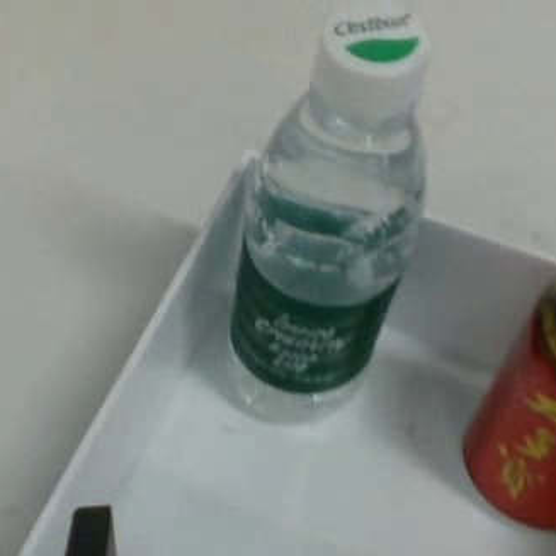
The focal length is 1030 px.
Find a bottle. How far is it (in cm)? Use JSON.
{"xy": [334, 196], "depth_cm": 32.4}
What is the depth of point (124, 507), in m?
0.419
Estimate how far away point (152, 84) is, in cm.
54.4
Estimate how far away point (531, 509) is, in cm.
40.1
